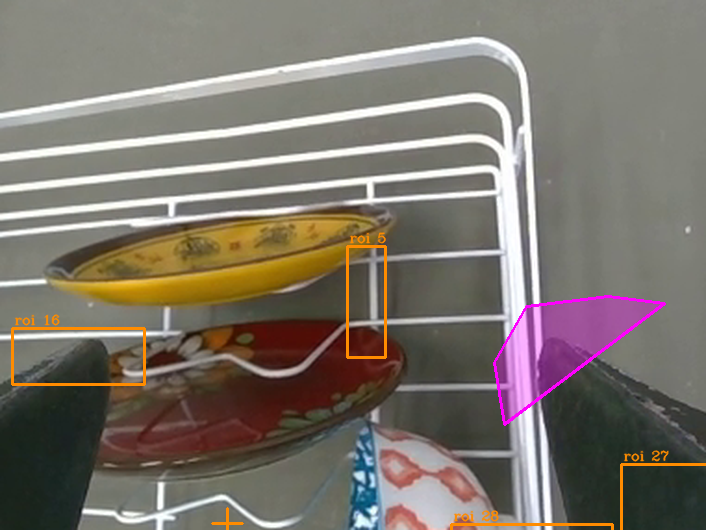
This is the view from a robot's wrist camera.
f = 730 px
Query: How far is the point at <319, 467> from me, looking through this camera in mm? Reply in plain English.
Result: About 359 mm from the camera.
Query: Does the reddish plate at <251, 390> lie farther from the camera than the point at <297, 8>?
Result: no
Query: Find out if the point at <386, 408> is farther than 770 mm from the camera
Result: no
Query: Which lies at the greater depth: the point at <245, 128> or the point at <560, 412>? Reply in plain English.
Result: The point at <245, 128> is deeper.
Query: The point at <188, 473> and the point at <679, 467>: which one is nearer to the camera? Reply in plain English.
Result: The point at <679, 467> sits closer.
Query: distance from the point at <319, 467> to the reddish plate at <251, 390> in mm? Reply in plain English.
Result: I'd say 91 mm.
